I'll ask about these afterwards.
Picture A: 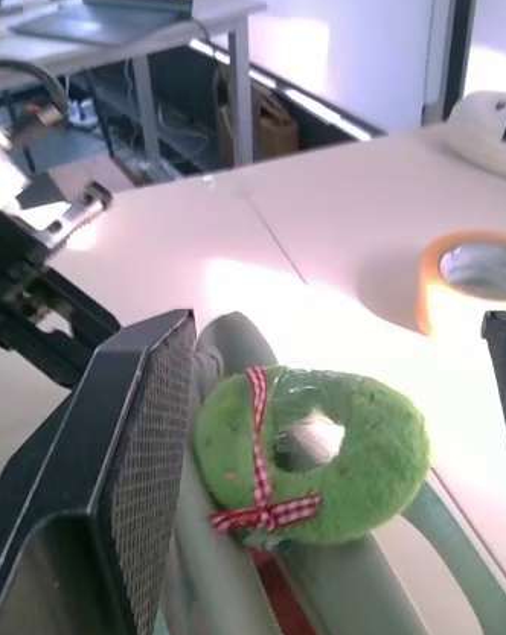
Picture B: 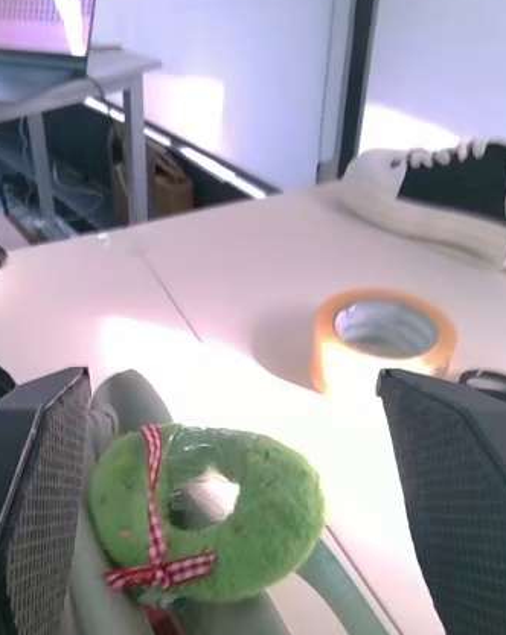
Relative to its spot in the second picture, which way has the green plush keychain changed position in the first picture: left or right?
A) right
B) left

A)

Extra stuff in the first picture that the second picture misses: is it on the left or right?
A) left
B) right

A)

